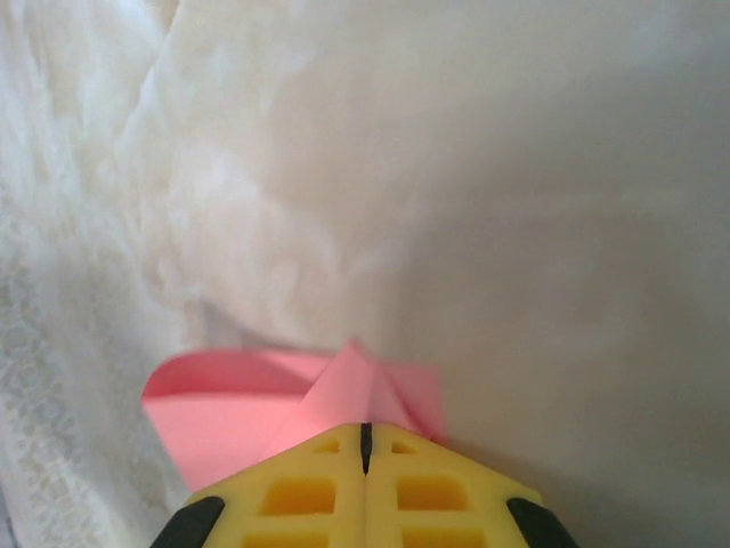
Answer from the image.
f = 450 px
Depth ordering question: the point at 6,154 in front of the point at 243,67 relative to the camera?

No.

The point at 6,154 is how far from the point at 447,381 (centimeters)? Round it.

25 centimetres.

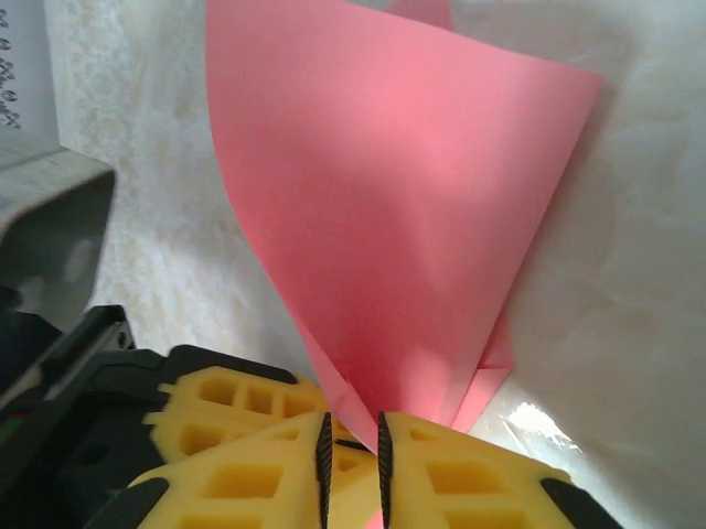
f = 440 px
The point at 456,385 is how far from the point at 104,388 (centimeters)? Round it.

9 centimetres.

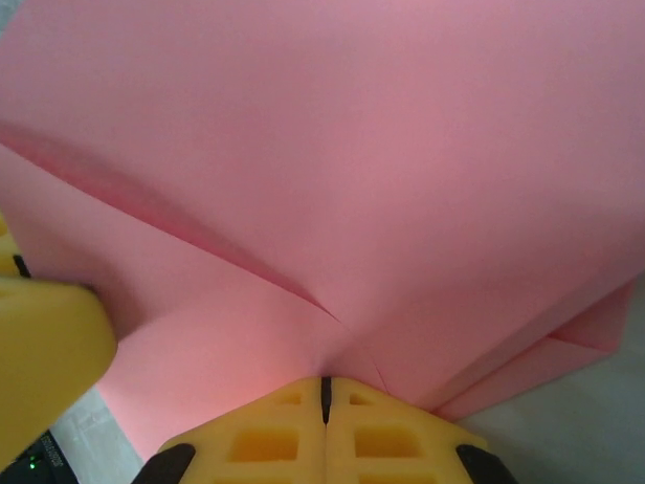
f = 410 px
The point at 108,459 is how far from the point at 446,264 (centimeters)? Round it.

26 centimetres.

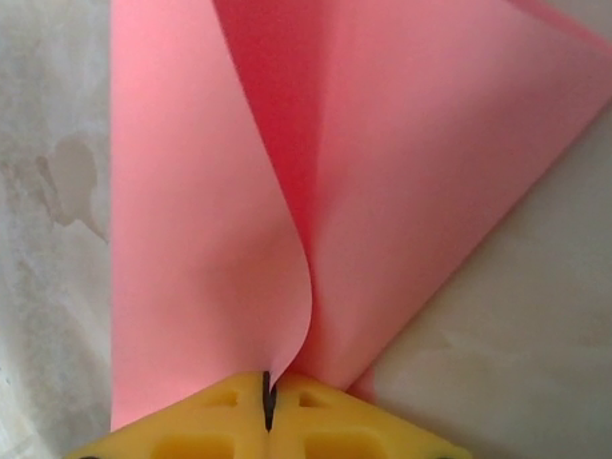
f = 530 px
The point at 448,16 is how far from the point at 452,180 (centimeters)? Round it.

2 centimetres.

